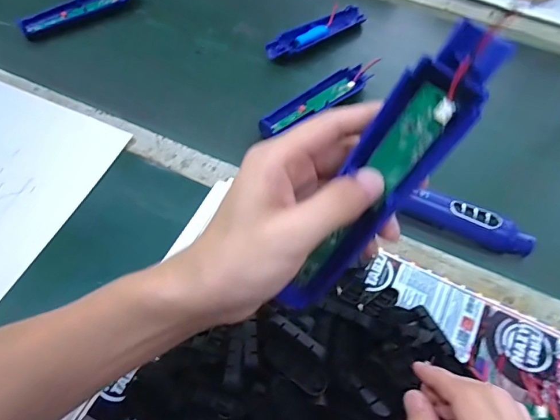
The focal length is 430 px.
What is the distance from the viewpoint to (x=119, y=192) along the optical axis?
0.441 m

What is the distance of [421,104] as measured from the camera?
22.1cm

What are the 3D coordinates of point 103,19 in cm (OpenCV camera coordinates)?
(-25.2, -27.1, 59.8)

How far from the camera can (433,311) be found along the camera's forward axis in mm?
408

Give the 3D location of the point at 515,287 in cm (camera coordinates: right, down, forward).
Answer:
(22.8, 7.5, 44.4)

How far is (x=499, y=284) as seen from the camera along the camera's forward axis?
446mm

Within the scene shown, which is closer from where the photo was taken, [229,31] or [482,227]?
[482,227]

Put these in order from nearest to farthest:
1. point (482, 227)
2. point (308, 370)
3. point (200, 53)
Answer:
point (308, 370) < point (482, 227) < point (200, 53)

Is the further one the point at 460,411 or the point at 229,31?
the point at 229,31

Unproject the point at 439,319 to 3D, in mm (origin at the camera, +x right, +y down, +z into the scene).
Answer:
(142, 98, 405)

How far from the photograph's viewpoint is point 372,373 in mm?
335

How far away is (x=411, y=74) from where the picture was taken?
0.692ft

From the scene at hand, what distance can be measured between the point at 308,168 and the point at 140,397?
0.224 metres

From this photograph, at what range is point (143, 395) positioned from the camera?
326 millimetres

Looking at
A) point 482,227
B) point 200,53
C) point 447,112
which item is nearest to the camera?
point 447,112

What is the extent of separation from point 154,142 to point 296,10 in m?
0.325

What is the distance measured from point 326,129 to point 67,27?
1.726 ft

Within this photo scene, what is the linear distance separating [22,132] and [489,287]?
0.523 meters

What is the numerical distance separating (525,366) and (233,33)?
524mm

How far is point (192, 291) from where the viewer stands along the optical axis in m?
0.219

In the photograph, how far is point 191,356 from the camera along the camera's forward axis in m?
0.317

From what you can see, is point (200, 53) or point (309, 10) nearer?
point (200, 53)

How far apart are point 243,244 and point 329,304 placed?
0.162 m
